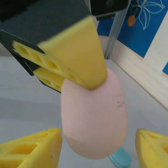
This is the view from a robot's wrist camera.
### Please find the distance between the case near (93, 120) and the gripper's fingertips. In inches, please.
0.8 inches

